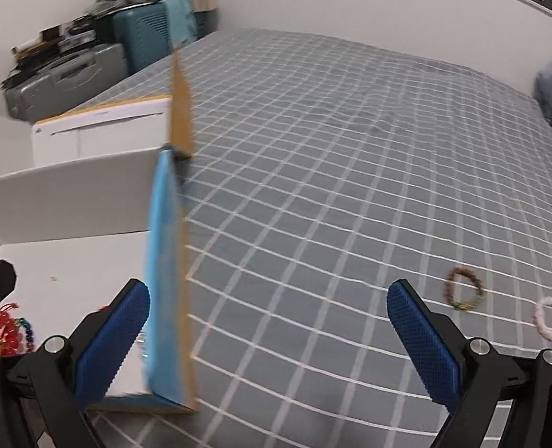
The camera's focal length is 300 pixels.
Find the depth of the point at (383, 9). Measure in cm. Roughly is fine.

83 centimeters

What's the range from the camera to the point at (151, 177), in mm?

294 millimeters

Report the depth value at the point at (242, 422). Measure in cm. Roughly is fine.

21 centimeters

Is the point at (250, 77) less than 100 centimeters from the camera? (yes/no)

yes

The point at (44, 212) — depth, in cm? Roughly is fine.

29 centimeters

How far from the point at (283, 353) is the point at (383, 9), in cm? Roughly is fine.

115 centimeters

